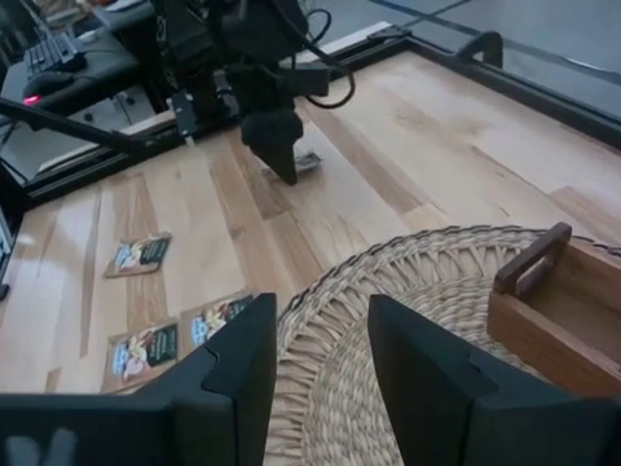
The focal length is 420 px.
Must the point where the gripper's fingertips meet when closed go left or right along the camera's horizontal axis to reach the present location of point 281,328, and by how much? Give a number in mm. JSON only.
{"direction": "left", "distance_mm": 30}

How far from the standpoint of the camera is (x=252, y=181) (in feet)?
1.863

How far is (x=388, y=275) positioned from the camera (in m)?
0.392

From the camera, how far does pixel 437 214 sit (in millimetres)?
438

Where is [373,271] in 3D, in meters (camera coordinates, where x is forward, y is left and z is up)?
(0.399, -0.058, -0.036)

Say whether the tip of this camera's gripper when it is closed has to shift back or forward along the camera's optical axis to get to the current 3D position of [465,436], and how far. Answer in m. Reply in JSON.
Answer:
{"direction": "back", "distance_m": 0.048}

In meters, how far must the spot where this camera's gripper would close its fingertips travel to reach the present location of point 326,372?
0.244

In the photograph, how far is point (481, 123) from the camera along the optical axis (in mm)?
534

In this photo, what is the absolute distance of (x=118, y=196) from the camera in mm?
630

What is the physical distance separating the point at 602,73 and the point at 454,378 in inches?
106.84

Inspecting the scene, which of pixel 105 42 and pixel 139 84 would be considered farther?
pixel 105 42

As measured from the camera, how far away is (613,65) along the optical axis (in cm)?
222.9

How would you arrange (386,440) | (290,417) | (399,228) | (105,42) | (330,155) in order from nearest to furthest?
(386,440), (290,417), (399,228), (330,155), (105,42)

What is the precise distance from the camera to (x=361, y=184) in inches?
19.88

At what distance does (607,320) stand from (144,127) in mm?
756

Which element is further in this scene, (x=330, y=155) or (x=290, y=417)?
(x=330, y=155)

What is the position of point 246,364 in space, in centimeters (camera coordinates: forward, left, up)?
(6.7, 1.0, -2.1)

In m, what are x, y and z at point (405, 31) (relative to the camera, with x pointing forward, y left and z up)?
(0.765, -0.169, 0.361)

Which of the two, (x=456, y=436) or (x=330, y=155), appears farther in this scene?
(x=330, y=155)

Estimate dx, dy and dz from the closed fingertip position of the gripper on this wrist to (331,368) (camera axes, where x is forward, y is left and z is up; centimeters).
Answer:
(22.6, -1.3, -8.8)

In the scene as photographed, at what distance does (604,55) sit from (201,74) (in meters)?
2.494

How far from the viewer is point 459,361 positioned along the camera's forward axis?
0.230 ft

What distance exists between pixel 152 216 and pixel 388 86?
0.412m

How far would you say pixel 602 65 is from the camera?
2.255m

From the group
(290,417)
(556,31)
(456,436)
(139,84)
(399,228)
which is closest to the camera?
(456,436)

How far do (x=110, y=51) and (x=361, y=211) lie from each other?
933 millimetres

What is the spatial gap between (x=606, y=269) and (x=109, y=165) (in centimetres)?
68.2
